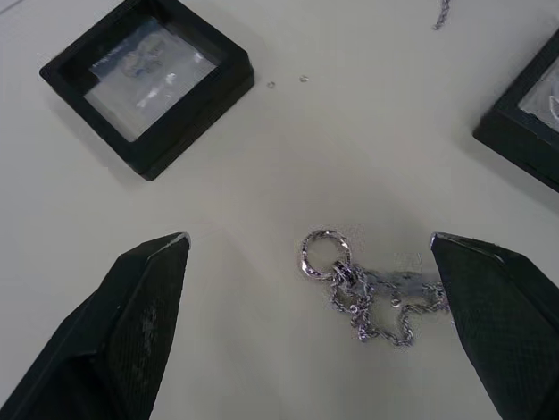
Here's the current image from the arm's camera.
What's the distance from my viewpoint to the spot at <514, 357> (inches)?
~2.6 inches
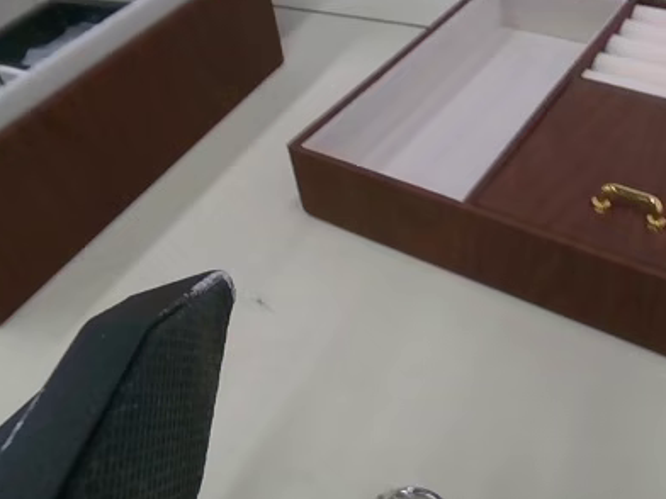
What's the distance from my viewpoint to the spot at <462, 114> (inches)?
~10.2 inches
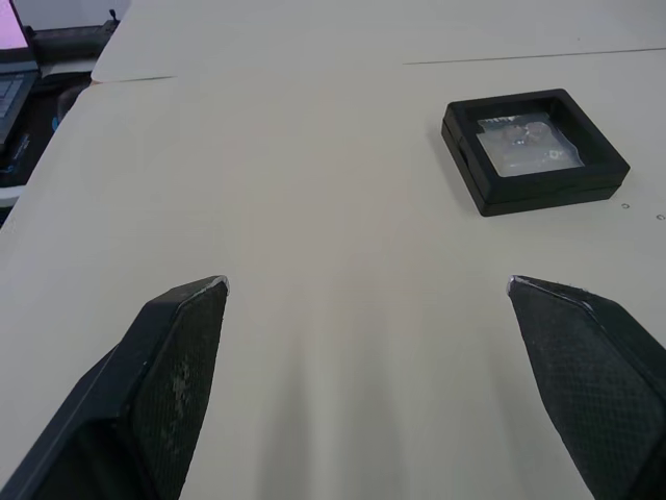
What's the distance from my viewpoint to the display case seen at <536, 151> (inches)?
~8.7 inches
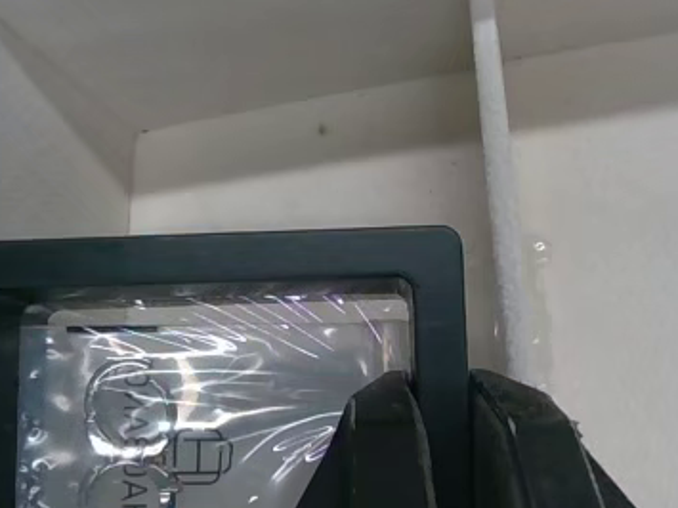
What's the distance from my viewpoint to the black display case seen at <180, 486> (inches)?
~3.9 inches
